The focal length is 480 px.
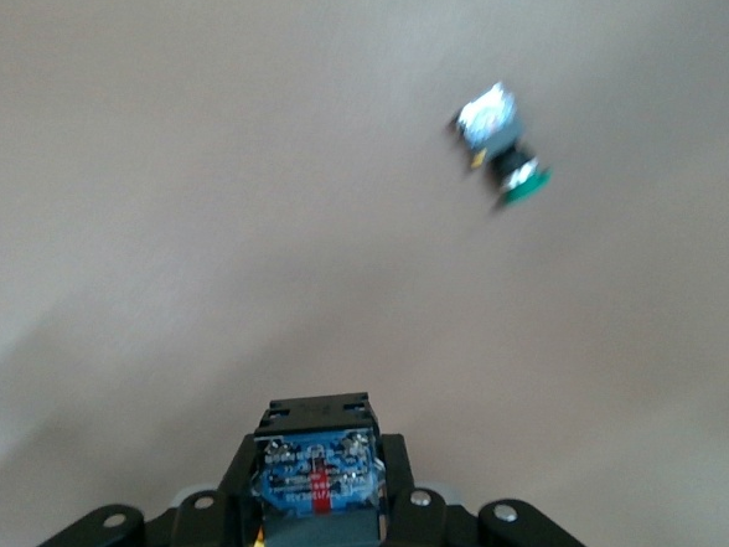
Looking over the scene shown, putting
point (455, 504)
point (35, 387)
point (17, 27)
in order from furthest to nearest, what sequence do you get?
1. point (35, 387)
2. point (17, 27)
3. point (455, 504)

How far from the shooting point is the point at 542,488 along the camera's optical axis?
17.05 inches

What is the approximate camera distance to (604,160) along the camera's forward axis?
0.37 meters

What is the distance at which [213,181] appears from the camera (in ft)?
1.22

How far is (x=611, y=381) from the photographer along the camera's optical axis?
412mm

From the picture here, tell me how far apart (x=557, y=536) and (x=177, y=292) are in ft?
1.15

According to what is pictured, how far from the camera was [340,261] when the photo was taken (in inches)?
15.22

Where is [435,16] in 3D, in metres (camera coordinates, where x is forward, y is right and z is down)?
(0.349, 0.052, -0.185)

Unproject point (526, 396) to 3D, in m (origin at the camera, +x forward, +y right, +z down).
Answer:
(0.414, 0.140, 0.106)

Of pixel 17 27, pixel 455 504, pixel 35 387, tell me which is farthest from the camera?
pixel 35 387

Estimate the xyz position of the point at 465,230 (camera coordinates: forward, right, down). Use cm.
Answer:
(38.2, 8.0, -3.4)

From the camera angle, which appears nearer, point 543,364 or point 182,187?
point 182,187

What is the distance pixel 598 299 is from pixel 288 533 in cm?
34.5

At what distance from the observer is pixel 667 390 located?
415 millimetres

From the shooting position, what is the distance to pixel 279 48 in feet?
1.16

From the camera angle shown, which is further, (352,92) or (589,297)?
(589,297)

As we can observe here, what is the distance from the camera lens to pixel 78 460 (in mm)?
418

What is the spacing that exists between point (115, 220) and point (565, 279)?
1.196 ft

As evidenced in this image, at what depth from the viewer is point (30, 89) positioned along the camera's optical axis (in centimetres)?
35.4

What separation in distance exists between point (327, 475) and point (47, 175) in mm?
360

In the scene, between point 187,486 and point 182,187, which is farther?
point 187,486

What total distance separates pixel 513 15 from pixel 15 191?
401 millimetres

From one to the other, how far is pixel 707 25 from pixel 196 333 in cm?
45.3
